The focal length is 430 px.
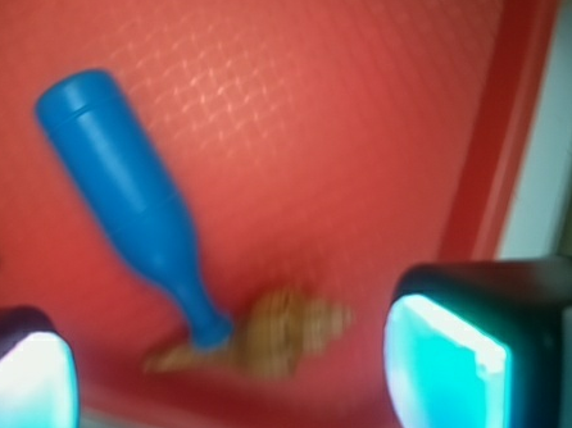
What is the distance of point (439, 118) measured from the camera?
7.96 inches

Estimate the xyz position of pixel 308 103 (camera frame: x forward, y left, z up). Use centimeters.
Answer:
(18.9, -1.0, 4.9)

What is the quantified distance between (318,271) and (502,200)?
0.09m

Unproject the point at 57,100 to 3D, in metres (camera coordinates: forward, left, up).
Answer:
(0.147, 0.086, 0.043)

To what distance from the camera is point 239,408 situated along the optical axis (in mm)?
191

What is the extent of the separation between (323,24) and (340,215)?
0.284 ft

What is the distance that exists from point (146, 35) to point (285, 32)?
6.1 cm

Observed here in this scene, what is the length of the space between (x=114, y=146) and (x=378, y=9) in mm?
133

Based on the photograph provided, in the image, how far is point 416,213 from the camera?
0.20 meters

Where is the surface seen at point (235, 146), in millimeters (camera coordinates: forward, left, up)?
(184, 22, 29)

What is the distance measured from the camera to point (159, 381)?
185 millimetres

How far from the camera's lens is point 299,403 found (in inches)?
7.92

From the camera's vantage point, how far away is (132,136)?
0.16 meters

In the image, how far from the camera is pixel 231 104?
18.2cm

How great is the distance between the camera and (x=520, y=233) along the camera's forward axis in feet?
0.70

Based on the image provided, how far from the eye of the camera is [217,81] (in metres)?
0.18

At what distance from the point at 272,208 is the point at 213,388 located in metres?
0.09

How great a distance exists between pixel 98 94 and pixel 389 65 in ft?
0.42
